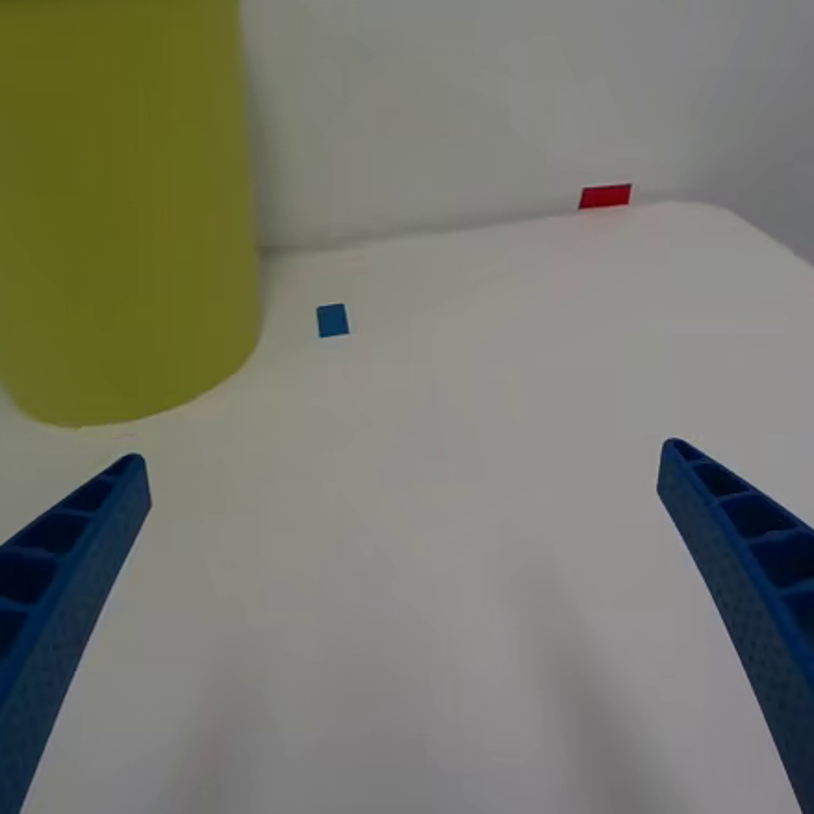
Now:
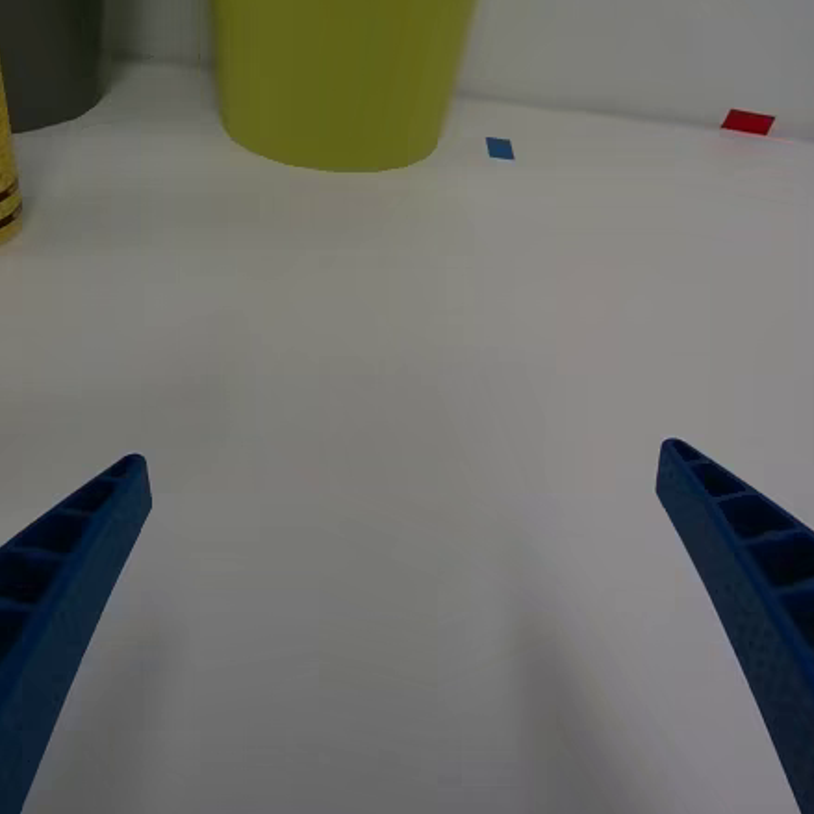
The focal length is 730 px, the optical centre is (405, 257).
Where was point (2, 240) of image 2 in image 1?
out of view
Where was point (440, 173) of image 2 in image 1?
[263, 378]
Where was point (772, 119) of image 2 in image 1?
[629, 186]
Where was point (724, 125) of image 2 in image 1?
[580, 205]
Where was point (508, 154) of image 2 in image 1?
[343, 327]
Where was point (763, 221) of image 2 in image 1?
[633, 335]
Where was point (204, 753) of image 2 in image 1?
out of view
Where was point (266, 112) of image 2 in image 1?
[33, 374]
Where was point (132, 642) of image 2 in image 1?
out of view
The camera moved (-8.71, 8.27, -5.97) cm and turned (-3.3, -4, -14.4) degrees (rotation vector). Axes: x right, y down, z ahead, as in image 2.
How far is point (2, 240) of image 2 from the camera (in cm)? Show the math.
In image 1: out of view, so can't triangulate
Depth by eye ≈ 34.7 cm
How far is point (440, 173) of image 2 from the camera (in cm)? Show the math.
In image 1: (263, 378)
Lens distortion: small
Without the rotation = (263, 378) rotated by (3.3, 4, 14.4) degrees = (296, 302)
Disparity in x = 296 - 440 = -144 px
Pixels from centre = 296 - 405 = -109 px
Depth = (focal length · move right - pixels from centre · move ahead) / disparity = (730 · (-8.71) - (-109) · (-5.97)) / (-144) = (-6358.3 - 650.73) / (-144) = -7009.03 / (-144) = 48.7 cm
